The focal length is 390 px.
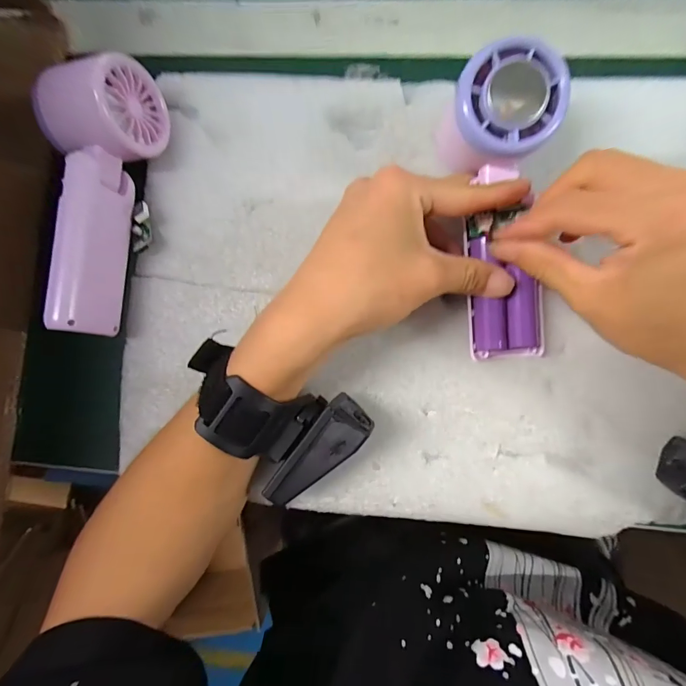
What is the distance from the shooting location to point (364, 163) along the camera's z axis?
258 millimetres

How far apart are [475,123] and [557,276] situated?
89 millimetres

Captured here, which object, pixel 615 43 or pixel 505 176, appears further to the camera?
pixel 615 43

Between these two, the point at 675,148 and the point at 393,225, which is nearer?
the point at 393,225

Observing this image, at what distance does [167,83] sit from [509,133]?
0.748 ft

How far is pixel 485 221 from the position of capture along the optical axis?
0.732ft

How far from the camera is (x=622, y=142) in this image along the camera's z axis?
250 mm

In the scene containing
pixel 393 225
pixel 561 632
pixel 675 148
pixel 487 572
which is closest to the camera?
pixel 393 225

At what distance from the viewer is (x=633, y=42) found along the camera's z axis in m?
0.26

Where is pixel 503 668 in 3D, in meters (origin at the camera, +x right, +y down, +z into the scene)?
(0.082, 0.165, 0.199)

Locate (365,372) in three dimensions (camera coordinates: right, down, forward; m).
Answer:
(0.014, 0.019, 0.252)

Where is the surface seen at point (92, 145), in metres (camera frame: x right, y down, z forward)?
(-0.153, -0.120, 0.240)

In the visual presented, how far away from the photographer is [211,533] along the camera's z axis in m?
0.22

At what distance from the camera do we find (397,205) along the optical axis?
18.6 cm

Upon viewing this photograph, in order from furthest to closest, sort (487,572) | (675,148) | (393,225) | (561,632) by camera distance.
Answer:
(487,572) → (675,148) → (561,632) → (393,225)

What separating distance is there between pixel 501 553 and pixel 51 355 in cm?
39.4

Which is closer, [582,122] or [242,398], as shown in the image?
[242,398]

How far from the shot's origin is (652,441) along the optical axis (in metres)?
0.24

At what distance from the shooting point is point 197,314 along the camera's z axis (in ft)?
0.85

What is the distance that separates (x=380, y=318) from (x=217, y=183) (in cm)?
15.7

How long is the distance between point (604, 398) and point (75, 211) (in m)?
0.33

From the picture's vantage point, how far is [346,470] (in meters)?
0.25

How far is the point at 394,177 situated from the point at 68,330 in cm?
20.1
